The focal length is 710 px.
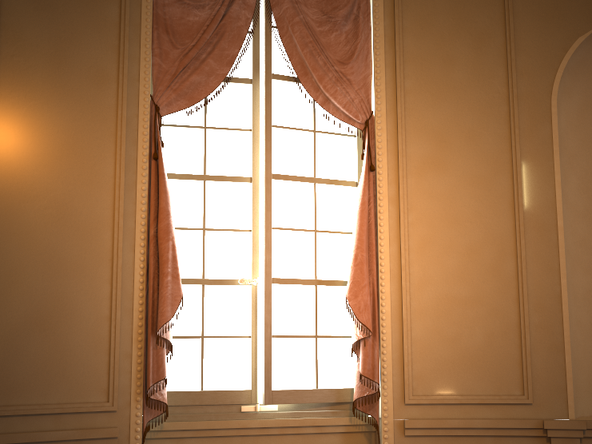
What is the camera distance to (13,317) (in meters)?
3.48

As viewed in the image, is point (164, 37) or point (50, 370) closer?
point (50, 370)

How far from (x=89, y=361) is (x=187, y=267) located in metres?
0.81

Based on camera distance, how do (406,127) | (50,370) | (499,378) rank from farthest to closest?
1. (406,127)
2. (499,378)
3. (50,370)

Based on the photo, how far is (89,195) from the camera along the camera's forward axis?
3770mm

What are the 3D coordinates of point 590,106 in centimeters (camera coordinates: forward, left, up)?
(434, -181, 71)

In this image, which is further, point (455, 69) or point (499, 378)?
point (455, 69)

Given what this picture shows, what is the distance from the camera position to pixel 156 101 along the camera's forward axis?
4019 millimetres

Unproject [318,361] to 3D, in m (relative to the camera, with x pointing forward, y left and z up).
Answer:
(4.11, -0.13, -0.82)

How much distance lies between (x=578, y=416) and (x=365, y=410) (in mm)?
1177

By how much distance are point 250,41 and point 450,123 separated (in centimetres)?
128

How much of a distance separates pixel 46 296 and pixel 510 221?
100 inches

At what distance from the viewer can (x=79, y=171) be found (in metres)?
3.77

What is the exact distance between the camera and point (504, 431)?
149 inches

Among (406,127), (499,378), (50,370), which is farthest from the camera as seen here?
(406,127)

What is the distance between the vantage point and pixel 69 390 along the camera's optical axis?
140 inches

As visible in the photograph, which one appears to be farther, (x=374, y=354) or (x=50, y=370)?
(x=374, y=354)

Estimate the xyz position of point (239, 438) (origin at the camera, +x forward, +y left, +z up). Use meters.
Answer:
(4.00, 0.32, -1.24)

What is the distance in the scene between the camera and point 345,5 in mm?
4308

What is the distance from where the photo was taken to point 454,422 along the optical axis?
3.82 meters

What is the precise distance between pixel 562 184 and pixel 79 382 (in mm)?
2851

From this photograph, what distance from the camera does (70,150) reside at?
377 cm

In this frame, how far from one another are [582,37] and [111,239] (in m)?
2.89
